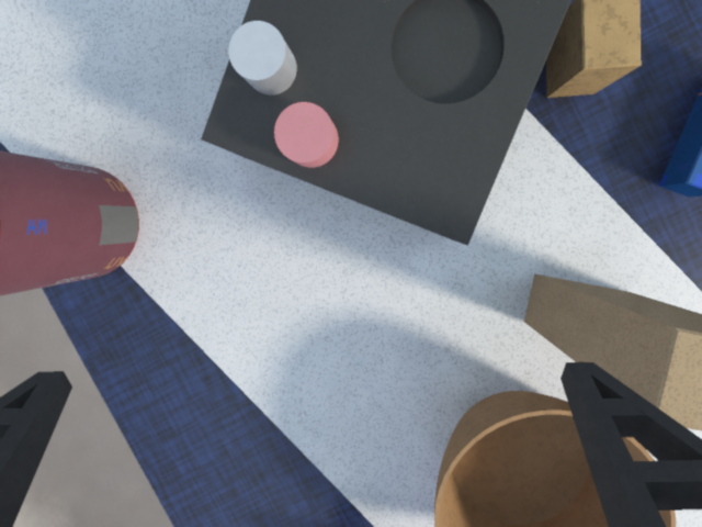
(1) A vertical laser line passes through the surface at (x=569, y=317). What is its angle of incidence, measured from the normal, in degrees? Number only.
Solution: 90
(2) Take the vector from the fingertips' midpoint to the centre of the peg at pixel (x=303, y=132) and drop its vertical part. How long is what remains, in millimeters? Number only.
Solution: 68
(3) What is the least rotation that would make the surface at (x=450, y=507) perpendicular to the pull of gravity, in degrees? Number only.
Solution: 77
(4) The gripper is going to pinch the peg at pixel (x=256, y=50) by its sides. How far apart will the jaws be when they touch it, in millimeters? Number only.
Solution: 23
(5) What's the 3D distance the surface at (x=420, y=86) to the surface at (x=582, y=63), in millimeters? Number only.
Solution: 74
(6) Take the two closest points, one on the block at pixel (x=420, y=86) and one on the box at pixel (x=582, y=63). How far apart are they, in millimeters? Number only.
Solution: 5
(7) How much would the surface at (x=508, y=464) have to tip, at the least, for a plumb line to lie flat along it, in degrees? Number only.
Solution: 90
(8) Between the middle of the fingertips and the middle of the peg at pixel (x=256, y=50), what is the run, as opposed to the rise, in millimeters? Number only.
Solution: 104
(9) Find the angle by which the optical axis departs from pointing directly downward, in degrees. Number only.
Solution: 6
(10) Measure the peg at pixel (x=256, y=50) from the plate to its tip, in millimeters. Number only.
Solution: 26
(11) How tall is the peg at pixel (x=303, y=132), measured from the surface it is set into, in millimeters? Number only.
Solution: 21
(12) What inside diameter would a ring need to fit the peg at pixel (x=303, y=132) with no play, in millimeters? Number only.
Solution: 24
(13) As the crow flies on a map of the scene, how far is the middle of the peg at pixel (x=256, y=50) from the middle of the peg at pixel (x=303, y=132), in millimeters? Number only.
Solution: 36
